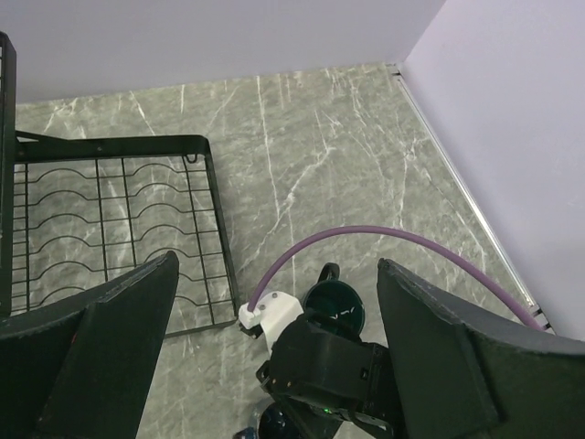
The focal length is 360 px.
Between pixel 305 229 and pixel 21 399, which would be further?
pixel 305 229

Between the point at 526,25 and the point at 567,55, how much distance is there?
0.294 feet

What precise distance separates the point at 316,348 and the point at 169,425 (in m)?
0.314

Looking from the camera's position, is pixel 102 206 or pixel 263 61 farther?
pixel 263 61

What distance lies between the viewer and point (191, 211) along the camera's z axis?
1.802ft

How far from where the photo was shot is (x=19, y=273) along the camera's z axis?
1.485ft

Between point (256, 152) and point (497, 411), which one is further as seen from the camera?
point (256, 152)

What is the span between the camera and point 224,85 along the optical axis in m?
0.682

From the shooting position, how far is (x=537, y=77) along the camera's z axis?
0.621m

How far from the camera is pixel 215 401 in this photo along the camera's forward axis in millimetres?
473

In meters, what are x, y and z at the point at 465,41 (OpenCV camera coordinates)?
(0.353, -0.365, 0.716)

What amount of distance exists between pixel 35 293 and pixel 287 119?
494mm

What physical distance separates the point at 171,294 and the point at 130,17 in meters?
0.521

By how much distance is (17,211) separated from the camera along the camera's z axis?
0.477 meters

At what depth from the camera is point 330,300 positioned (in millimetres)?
520

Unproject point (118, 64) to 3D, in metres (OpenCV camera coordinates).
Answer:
(-0.278, -0.253, 0.569)

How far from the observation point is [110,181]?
0.531 meters

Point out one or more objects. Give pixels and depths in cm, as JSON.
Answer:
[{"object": "dark teal mug", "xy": [334, 306], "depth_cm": 52.3}]
